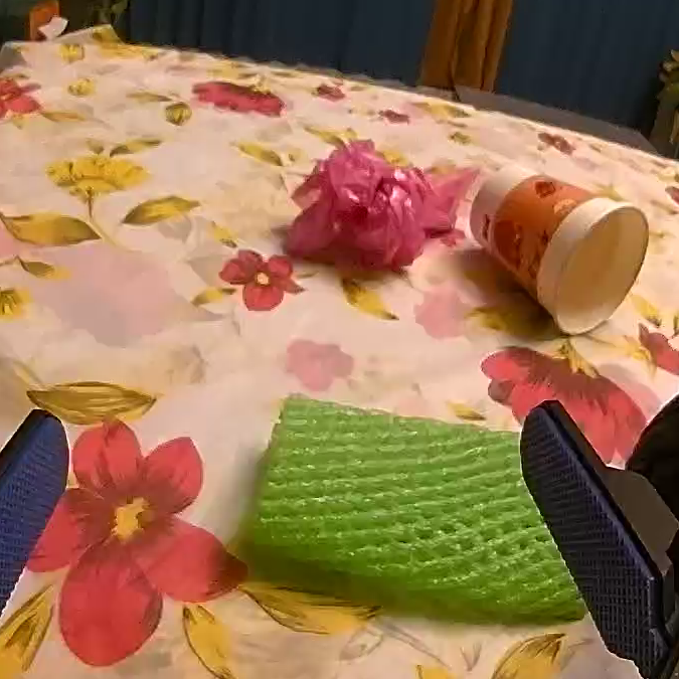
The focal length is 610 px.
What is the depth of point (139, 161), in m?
0.370
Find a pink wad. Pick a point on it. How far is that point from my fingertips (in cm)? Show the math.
Where the fingertips would meet: pixel (294, 412), depth ≈ 13.1 cm
Pink wad: pixel (362, 213), depth ≈ 28.9 cm
Forward = object depth - fingertip depth = 28.9 - 13.1 = 15.8 cm
Right of the fingertips ≈ 3.2 cm
Down from the fingertips ≈ -5.3 cm
Total distance = √(forward² + right² + down²) = √(15.8² + 3.2² + (-5.3)²) = 17.0 cm
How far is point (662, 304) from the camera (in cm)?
32.4
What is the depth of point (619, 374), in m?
0.265
